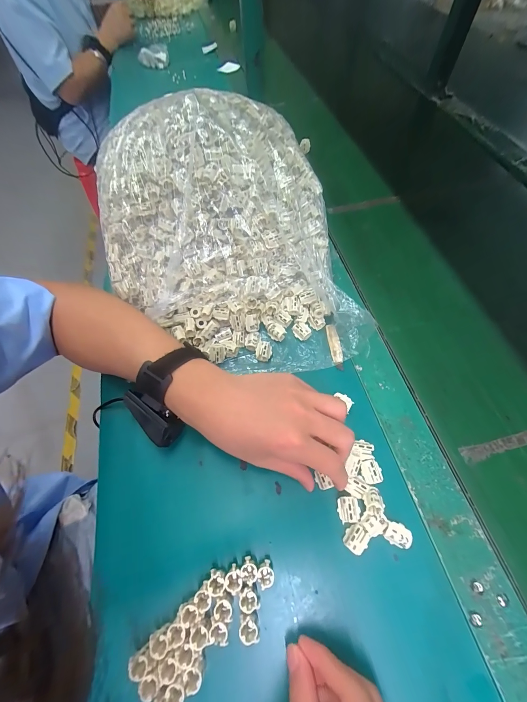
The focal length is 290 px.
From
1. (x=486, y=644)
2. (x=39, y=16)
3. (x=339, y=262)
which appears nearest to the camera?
(x=486, y=644)

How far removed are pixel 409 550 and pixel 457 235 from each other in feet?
1.493

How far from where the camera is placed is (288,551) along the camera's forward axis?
0.877 ft

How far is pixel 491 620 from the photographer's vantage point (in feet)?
0.772

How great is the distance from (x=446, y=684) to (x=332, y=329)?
0.320m

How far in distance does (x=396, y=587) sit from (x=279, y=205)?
0.415 m

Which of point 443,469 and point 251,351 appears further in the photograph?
point 251,351

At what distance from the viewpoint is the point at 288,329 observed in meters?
0.374

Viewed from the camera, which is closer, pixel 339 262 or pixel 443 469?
pixel 443 469

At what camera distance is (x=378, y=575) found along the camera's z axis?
0.835 feet

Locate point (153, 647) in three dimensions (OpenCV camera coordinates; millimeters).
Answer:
(-85, 231, 226)

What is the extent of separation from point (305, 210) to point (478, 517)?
38.1 centimetres

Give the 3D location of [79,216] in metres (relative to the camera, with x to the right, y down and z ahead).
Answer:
(-0.843, -0.615, 1.324)

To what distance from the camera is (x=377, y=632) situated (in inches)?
9.43

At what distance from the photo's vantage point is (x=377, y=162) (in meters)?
1.028

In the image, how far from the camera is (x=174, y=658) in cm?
22.1

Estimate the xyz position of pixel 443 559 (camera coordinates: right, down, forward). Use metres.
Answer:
(0.160, 0.185, 0.257)

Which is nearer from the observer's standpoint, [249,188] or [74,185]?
[249,188]

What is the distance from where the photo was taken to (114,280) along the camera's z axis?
35.4 centimetres

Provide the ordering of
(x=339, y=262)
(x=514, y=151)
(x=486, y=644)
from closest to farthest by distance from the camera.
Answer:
(x=486, y=644) < (x=339, y=262) < (x=514, y=151)

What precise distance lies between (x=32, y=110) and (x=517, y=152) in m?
1.357

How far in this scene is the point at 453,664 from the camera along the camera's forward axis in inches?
8.92

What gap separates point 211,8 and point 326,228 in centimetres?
104.7
